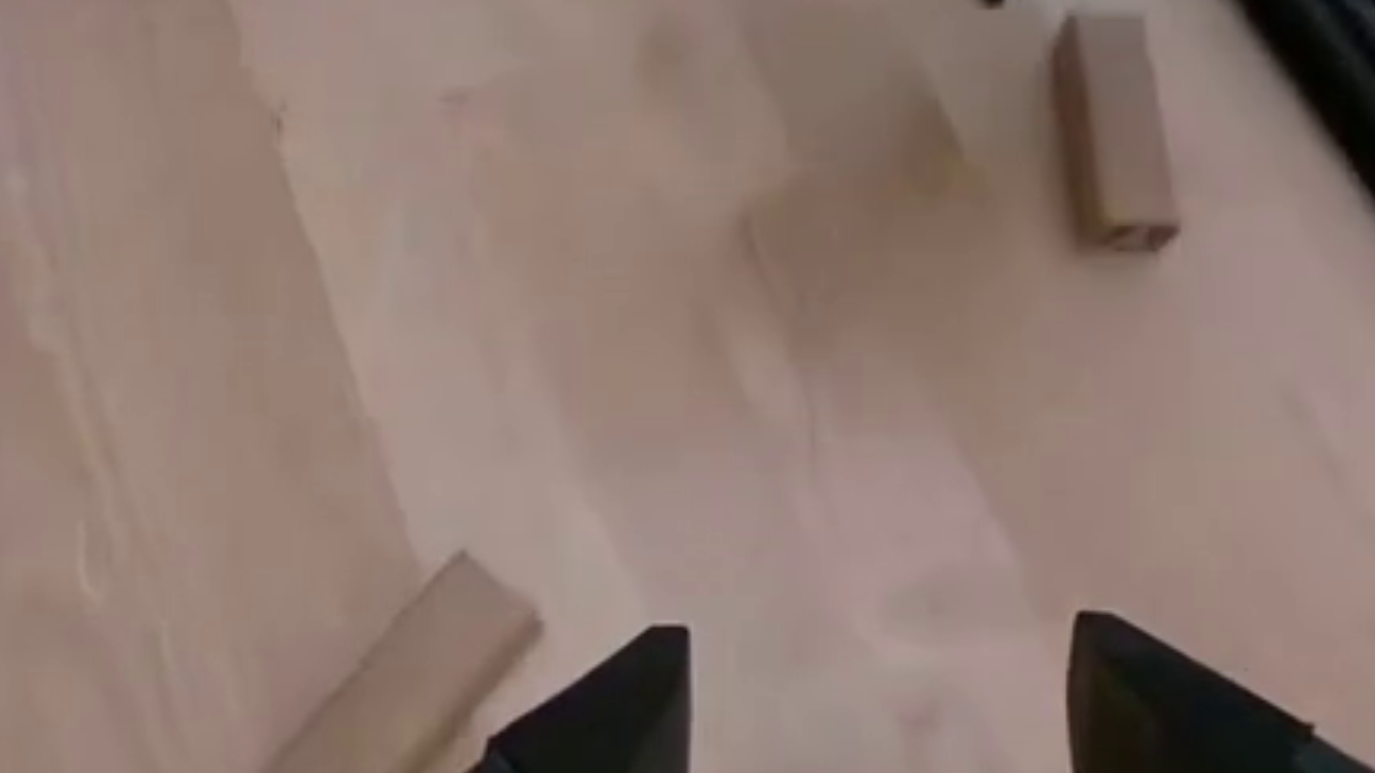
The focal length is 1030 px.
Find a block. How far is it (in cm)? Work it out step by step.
Location: (1106, 93)
Endpoints: (1065, 140), (1159, 124)
Apparent span = √((1159 - 1065)² + (140 - 124)²) = 95 px
Physical span ≈ 2.7 cm
Distance from the camera = focal length × physical span / apparent span = 1030 × 2.7 / 95 = 29.3 cm
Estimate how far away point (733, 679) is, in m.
0.253
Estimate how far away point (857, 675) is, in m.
0.255
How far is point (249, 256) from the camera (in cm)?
28.1
